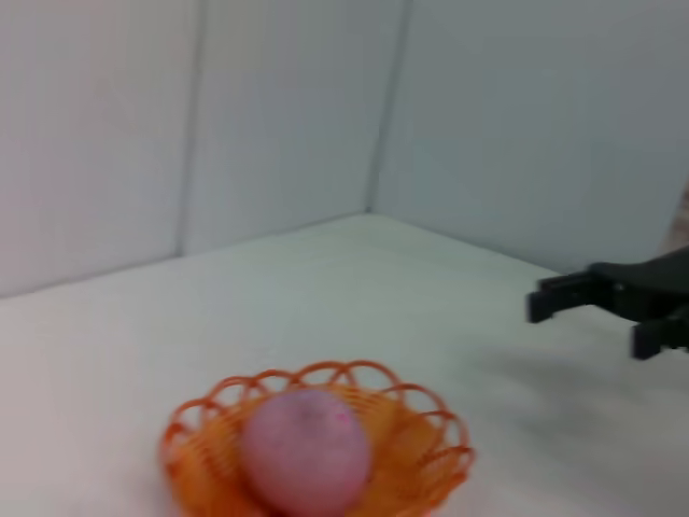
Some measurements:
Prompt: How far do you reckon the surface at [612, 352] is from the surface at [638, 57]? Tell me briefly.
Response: 333 millimeters

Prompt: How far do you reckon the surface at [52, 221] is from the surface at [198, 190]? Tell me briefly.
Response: 147 millimeters

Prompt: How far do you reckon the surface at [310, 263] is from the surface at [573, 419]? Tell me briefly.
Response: 301 millimeters

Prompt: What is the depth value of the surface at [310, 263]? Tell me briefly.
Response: 670 millimeters from the camera.

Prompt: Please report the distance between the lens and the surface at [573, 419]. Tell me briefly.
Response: The depth is 469 millimeters.

